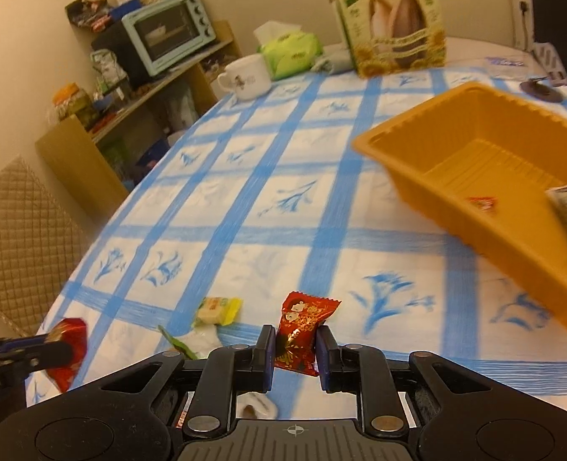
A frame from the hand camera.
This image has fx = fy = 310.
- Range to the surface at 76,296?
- 36.5 centimetres
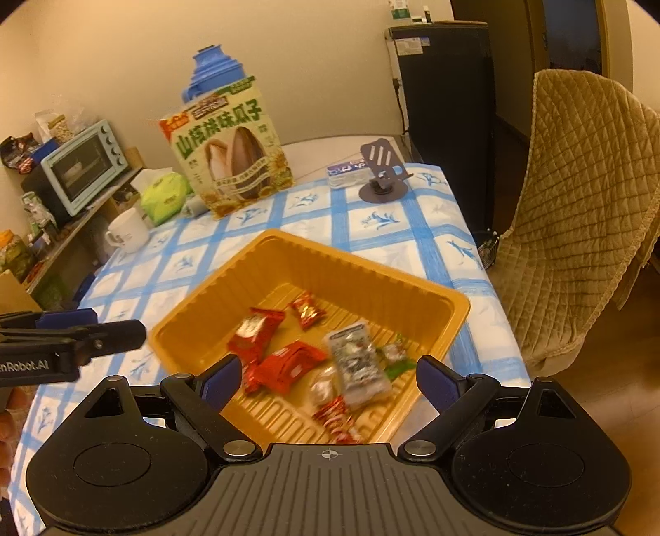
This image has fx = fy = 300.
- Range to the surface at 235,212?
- 60.7 centimetres
